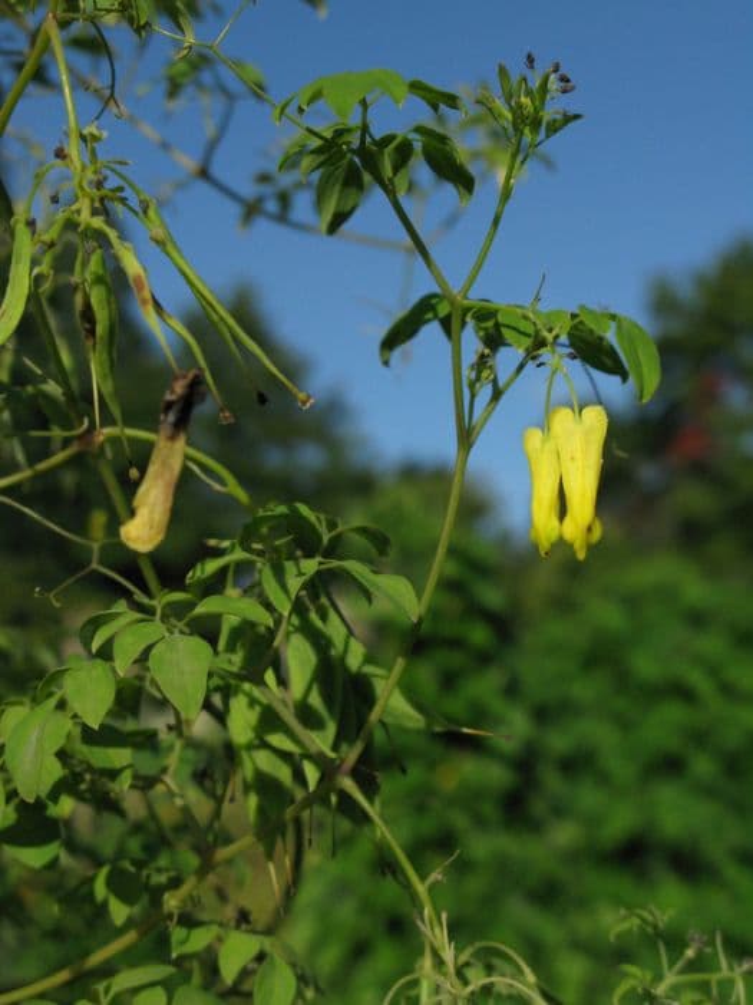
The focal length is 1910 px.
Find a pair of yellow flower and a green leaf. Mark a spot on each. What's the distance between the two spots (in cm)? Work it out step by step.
Pair of yellow flower: at (568, 471), depth ≈ 27.7 cm
Green leaf: at (352, 89), depth ≈ 24.8 cm
Difference in the image plane ≈ 5.8 cm
Depth difference = 27.7 - 24.8 = 2.9 cm
Total distance = √(difference in the image plane² + depth difference²) = √(5.8² + 2.9²) = 6.5 cm
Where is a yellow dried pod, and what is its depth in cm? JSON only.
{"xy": [164, 465], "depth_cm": 25.1}
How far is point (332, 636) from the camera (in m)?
0.28
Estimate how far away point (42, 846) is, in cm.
28.1
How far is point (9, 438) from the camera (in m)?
0.32
